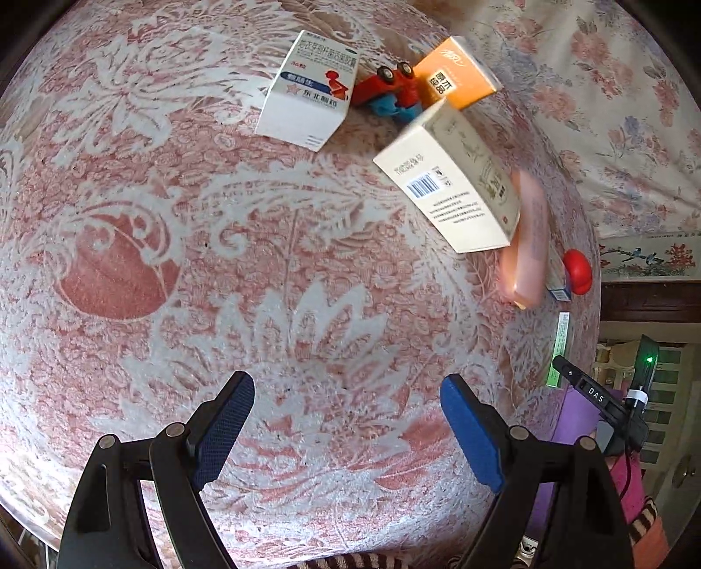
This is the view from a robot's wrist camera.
[request] What distance is the red toy car located at (x=388, y=90) from the camera at?
[reply] 13.0 cm
[request] How far away does the pink tube located at (x=526, y=237) sit from the point where this was shot?
[reply] 19.4 cm
[request] Find which of point (x=548, y=148) and the white medicine box located at (x=309, y=94) lies farther from the camera.
[reply] point (x=548, y=148)
[request] How far back from the lens is point (x=434, y=510)?
[reply] 18.4 cm
[request] Does the gap between the lens and the cream box located at (x=451, y=184) exceed 8 cm? Return a boolean.
[reply] true
[request] Distance of point (x=204, y=212) from the lens?
[reply] 11.6 cm
[request] Check whether the distance from the camera to point (x=247, y=111) is below 23 cm. Return a boolean.
[reply] true
[request] If I'm looking through this camera, how far away is point (x=348, y=310)?
[reply] 15.1 cm
